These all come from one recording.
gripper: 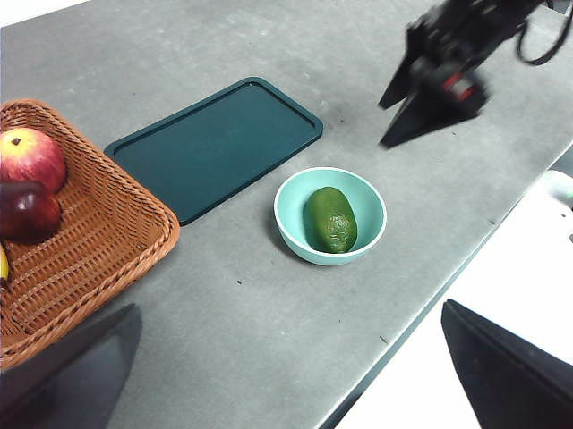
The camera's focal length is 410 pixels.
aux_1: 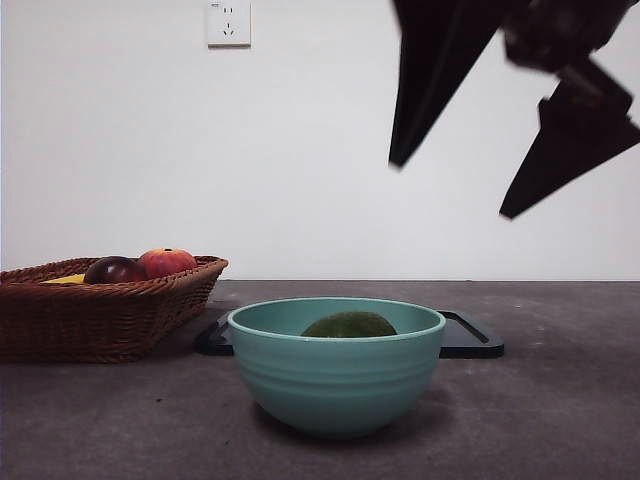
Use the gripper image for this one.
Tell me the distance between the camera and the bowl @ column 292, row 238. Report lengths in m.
0.424 meters.

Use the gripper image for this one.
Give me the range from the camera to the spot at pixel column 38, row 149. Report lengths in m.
0.430 meters.

